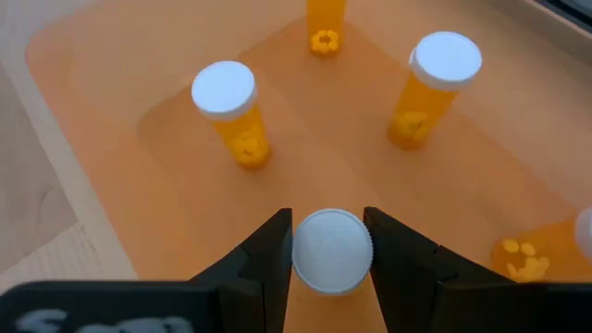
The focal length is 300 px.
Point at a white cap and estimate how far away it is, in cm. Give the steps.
Position in the image: (331, 250)
Edges: (332, 209), (332, 294)
Size in pixels = 294 − 209 = 85 px
True size ≈ 2.5 cm
Depth = focal length × true size / size in pixels = 300 × 2.5 / 85 = 8.8 cm
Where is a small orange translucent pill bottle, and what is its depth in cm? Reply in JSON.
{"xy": [223, 88], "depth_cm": 11.9}
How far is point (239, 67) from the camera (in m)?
0.122
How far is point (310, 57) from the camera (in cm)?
20.3
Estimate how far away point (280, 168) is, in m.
0.171
